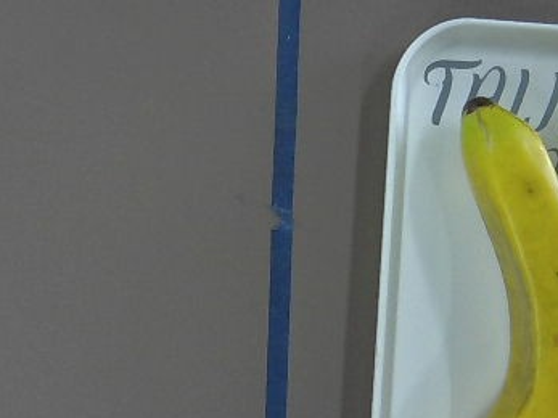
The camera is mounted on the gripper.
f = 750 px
Say the depth of the white plate at 407,264.
A: 53.3cm
B: 24.0cm
C: 35.7cm

C

In this picture, how far from the camera is the surface at 63,34?
A: 47.2cm
B: 23.5cm
C: 33.3cm
D: 16.5cm

C

What's the distance from my viewpoint to the surface at 418,269?
A: 25.1cm
B: 35.8cm

B

Give me the range from the camera to the surface at 507,274.
A: 22.0cm
B: 35.1cm

B

Distance of the surface at 71,401 from the lens?
A: 74.3cm
B: 34.5cm

B

